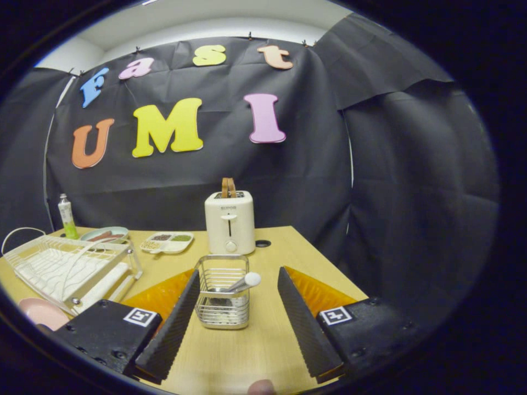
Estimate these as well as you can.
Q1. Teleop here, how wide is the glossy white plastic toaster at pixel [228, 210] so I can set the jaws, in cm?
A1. Maybe 11.8cm.

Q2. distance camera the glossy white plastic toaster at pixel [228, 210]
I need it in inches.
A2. Maybe 16.3in.

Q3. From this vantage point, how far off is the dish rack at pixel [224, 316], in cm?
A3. About 18.4cm.

